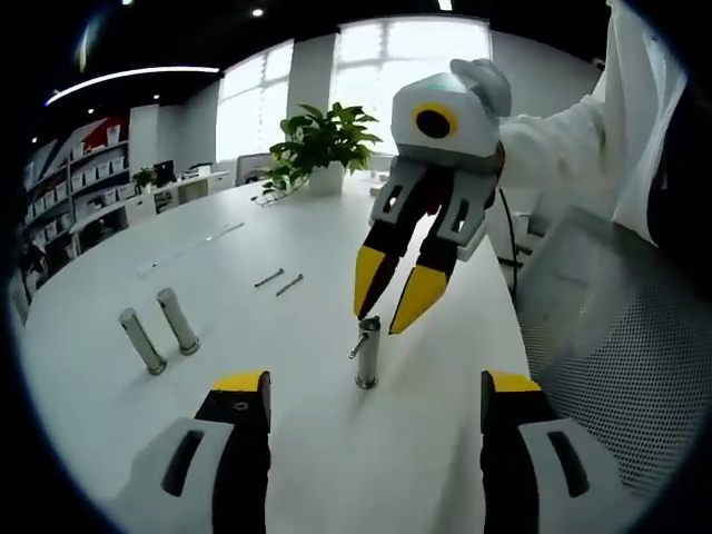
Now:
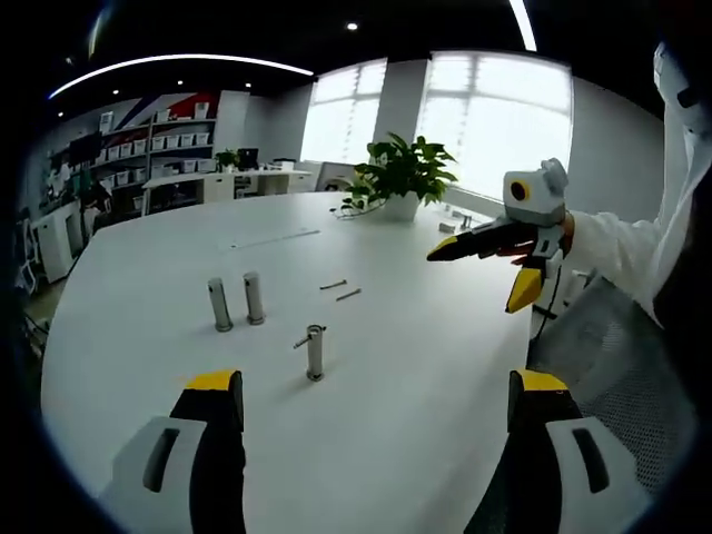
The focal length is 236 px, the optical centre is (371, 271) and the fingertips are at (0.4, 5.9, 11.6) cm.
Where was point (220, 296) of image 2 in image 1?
[138, 331]
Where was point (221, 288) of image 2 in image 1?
[137, 321]
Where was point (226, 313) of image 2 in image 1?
[152, 350]
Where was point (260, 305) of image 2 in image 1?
[189, 328]
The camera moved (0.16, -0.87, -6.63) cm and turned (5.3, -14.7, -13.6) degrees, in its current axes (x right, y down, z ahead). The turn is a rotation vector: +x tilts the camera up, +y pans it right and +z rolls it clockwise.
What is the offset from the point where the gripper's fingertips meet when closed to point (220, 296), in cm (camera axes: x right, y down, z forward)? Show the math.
Match in image 1: (138, 331)
Lens distortion: too large to triangulate
Estimated depth ≈ 23.5 cm
Right of the camera ≈ -17.7 cm
Down from the camera ≈ 2.9 cm
Offset = (right, down, depth) - fingertips = (-17.7, 2.9, 23.5) - (0.4, 5.9, 11.6) = (-18.1, -3.0, 11.9) cm
Would closing now pinch that exact spot? no
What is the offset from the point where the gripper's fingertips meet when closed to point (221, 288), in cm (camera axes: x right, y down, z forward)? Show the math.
Match in image 1: (137, 321)
Lens distortion: too large to triangulate
Estimated depth ≈ 23.6 cm
Right of the camera ≈ -17.6 cm
Down from the camera ≈ 2.0 cm
Offset = (right, down, depth) - fingertips = (-17.6, 2.0, 23.6) - (0.4, 5.9, 11.6) = (-18.0, -3.9, 12.0) cm
Would closing now pinch that exact spot? no
